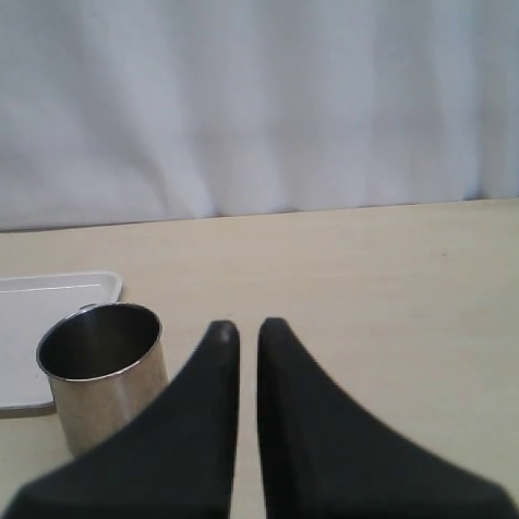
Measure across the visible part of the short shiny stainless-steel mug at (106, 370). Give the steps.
Real span ≈ 7.3 cm
Edge pixels: (51, 391), (161, 351)
Span in pixels = √((161 - 51)² + (391 - 351)²) = 117 px
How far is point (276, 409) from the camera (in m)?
0.085
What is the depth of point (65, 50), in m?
0.632
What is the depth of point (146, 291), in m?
0.566
